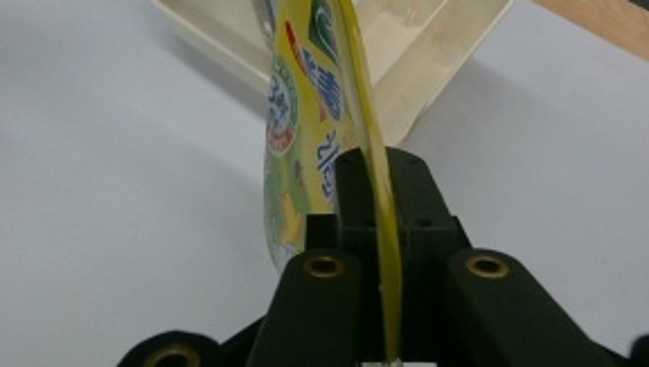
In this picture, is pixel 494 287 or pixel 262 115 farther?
pixel 262 115

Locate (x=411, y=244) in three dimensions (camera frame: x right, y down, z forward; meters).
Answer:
(0.014, 0.010, 0.079)

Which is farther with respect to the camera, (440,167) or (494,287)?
(440,167)

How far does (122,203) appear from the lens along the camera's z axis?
1.122 ft

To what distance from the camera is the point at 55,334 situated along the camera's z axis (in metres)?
0.313

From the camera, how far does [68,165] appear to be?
35.1cm

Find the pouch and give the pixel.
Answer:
(307, 97)

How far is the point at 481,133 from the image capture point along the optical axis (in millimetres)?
362

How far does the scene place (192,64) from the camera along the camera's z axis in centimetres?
37.9

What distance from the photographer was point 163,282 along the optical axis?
1.066ft

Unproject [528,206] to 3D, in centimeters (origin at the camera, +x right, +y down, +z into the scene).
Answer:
(14.4, 1.6, 34.4)

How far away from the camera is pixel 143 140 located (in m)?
0.358

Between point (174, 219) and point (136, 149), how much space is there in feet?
0.202

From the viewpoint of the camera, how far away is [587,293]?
326mm

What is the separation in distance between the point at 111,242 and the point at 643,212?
1.214 feet

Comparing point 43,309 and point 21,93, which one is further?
point 21,93

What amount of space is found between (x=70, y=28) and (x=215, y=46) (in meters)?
0.148

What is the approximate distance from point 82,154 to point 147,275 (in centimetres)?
10.4
